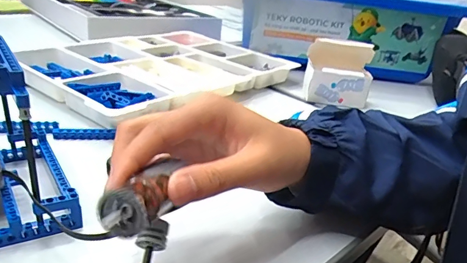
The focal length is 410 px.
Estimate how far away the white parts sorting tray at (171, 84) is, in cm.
62.1
